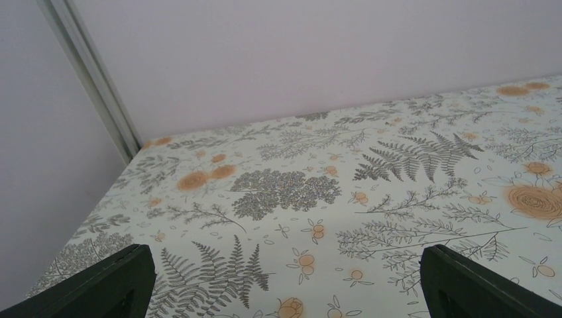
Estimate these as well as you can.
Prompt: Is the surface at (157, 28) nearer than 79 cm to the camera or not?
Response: Yes.

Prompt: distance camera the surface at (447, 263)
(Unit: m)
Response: 0.080

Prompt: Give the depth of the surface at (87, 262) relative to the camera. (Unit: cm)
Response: 28.2

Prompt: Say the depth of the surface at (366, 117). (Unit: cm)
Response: 44.2

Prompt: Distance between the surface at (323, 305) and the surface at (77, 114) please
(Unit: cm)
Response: 41.7

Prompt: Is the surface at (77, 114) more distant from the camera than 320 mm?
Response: Yes.

